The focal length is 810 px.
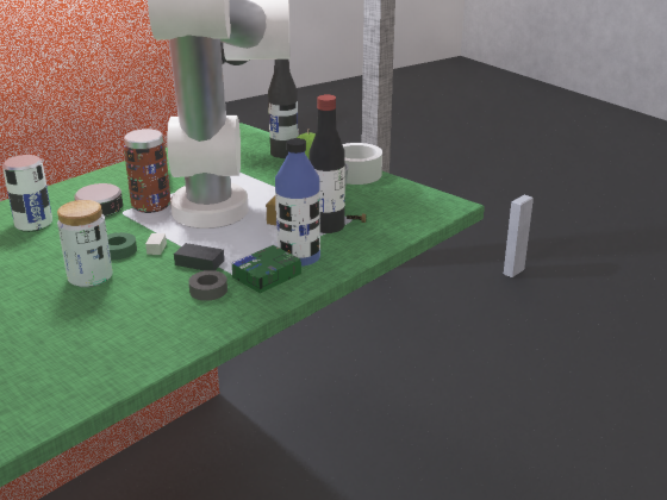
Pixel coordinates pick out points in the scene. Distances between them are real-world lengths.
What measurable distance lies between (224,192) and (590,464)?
1.352m

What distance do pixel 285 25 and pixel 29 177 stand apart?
50.9cm

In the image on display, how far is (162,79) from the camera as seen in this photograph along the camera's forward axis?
6.280 ft

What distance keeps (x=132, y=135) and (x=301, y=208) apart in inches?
15.21

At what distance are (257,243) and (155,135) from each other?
10.98 inches

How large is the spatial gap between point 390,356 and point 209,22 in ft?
5.285

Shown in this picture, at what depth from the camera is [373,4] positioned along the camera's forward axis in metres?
2.667

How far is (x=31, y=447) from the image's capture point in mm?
911

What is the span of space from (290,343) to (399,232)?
4.465ft

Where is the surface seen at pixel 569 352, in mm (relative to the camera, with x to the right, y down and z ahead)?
(759, 331, 2642)

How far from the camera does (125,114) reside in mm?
1870

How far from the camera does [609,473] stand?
7.105ft

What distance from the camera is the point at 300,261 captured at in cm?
125.0

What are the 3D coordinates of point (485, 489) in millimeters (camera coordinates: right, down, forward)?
(390, 618, 2107)

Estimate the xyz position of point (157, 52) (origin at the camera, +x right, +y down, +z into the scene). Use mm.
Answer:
(-414, -465, 1880)

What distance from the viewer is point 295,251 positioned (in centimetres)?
127.1

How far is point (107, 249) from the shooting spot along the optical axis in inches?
48.16

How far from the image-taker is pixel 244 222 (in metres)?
1.424
